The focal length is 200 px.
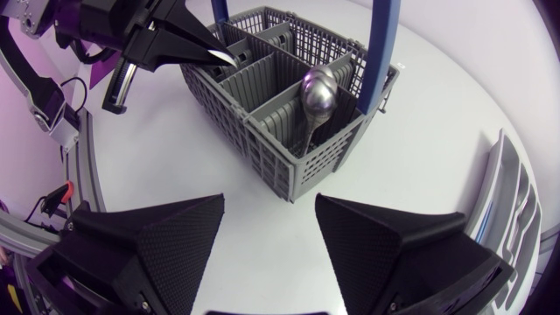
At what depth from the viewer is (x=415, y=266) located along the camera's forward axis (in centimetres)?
3.5

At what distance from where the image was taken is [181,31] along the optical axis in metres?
0.151

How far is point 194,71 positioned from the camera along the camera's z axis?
0.589 feet

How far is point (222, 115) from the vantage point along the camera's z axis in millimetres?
178

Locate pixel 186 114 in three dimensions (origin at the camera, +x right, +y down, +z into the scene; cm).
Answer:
(-14.0, -5.5, 30.4)

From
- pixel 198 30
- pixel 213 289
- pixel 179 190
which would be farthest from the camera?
pixel 179 190

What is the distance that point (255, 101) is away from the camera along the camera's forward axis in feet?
0.721

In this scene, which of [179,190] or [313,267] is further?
[179,190]

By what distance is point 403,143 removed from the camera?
251 millimetres

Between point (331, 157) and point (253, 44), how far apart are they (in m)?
0.155

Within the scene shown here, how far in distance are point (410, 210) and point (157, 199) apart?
0.339m

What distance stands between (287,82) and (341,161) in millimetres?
103

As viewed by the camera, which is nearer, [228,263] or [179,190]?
[228,263]

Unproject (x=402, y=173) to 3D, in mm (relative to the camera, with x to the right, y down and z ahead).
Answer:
(177, 36, 229)

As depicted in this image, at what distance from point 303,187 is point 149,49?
19.1 cm

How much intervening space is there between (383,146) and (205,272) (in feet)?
0.932

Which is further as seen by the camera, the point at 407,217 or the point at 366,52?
the point at 366,52

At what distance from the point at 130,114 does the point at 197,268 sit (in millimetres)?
371

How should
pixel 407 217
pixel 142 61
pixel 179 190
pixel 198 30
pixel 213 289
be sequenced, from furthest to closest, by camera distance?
pixel 179 190 → pixel 213 289 → pixel 198 30 → pixel 142 61 → pixel 407 217

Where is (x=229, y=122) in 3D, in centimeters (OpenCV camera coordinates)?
(-3.7, -2.2, 17.1)

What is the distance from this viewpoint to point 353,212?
0.235 ft

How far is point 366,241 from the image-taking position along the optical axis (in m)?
0.060

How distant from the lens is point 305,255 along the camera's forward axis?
19.3 centimetres
